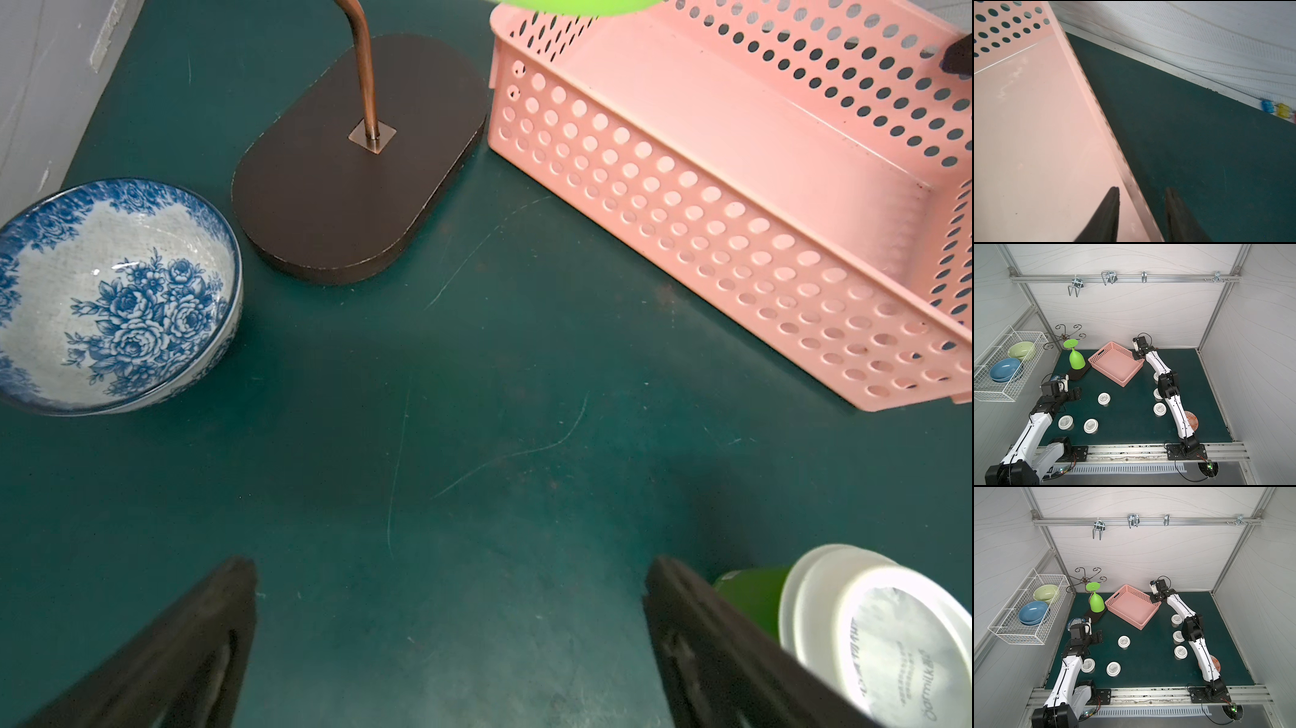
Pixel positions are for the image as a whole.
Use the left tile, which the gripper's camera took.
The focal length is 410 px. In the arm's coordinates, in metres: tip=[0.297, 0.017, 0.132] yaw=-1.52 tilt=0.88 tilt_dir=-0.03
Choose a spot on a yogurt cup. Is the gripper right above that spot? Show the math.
Yogurt cup: at (891, 643)
Where the gripper would land: (429, 562)
Offset right in the image: about 0.167 m
Offset up in the image: about -0.024 m
Image right, in the arm's axes = (cos(yaw), sin(yaw)) = (cos(-1.52), sin(-1.52)) = (0.051, -0.999)
Image up, in the arm's axes = (-sin(yaw), cos(yaw)) = (0.999, 0.051)
Move = offset right * image right + offset up * image up = 0.167 * (0.051, -0.999) + (-0.024) * (0.999, 0.051) = (-0.015, -0.168) m
Goal = tip + move = (0.297, 0.017) + (-0.015, -0.168) = (0.282, -0.151) m
Distance to move = sqrt((-0.015)^2 + (-0.168)^2) = 0.169 m
Lined up (within 0.02 m)? 0.169 >= 0.02, so no
